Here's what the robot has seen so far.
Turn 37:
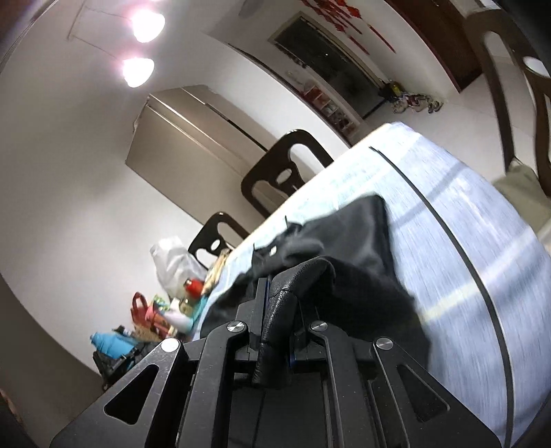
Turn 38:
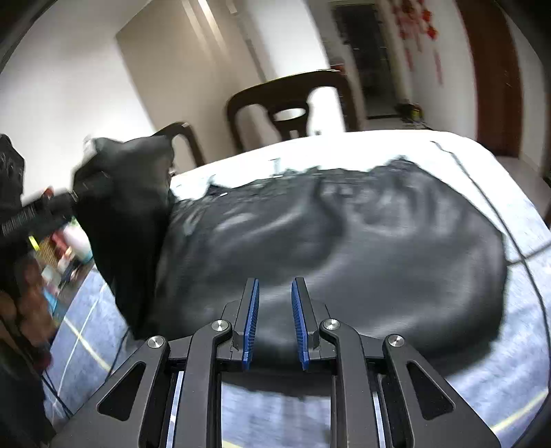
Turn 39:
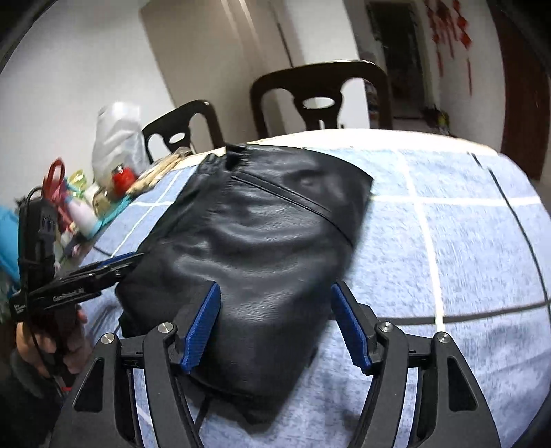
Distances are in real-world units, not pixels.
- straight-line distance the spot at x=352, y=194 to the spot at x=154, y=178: 537 mm
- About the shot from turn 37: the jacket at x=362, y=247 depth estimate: 277 mm
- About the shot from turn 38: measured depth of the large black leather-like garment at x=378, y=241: 185 mm
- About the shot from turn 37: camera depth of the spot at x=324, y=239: 388 mm
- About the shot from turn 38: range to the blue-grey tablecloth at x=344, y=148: 385 mm
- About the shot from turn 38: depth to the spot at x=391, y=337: 64 mm
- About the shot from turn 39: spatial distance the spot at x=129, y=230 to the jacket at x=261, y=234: 366 mm
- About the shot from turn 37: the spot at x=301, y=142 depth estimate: 712 mm
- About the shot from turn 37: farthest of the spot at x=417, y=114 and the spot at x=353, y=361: The spot at x=417, y=114
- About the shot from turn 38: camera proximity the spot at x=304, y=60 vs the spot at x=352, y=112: The spot at x=352, y=112
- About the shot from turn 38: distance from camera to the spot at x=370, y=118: 2755 mm
